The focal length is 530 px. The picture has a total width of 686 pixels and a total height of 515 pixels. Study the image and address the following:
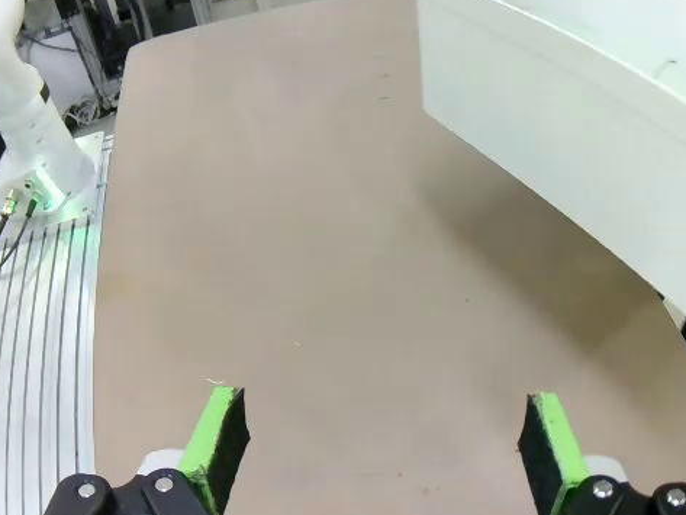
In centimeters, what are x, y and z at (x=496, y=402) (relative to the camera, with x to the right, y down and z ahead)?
(14.0, 13.3, 45.0)

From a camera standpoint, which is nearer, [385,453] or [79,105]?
[385,453]

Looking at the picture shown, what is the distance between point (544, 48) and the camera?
1.014 ft

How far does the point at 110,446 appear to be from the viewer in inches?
17.76

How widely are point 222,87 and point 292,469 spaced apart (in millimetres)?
600

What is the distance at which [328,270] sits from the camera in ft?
1.826

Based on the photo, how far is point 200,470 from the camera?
99 millimetres

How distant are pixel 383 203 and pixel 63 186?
0.591 metres

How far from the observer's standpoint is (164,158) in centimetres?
69.5

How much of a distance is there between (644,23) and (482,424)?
44.3 cm

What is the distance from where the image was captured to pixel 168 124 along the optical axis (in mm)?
744

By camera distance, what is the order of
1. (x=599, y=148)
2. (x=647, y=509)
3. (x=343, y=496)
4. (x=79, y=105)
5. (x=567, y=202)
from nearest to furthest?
1. (x=647, y=509)
2. (x=599, y=148)
3. (x=567, y=202)
4. (x=343, y=496)
5. (x=79, y=105)

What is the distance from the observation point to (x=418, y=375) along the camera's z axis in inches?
18.69

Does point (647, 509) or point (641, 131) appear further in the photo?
point (641, 131)

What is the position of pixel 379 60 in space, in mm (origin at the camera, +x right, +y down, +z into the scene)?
(58, -317, 795)

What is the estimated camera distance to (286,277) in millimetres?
554

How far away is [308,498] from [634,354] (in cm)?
34.2

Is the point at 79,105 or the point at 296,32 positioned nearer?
the point at 296,32

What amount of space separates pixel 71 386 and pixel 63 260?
238 millimetres

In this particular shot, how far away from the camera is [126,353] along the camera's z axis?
1.684ft

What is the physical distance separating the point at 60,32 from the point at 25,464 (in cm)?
220.1

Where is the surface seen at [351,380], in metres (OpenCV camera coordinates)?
(0.008, 0.115, 0.477)

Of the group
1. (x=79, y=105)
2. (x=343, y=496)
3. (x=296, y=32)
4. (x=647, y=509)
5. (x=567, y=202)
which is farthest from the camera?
(x=79, y=105)
